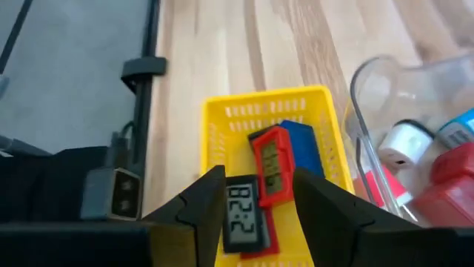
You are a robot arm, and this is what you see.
When shrinking the frame from the right edge only, which survives the crop longest, the red digital clock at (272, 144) or the red block at (453, 165)?
=> the red digital clock
Suppose the red digital clock and the red block at (453, 165) swapped positions. From the camera's view, which side of the red digital clock would the red block at (453, 165) sit on, right or left?
=> left
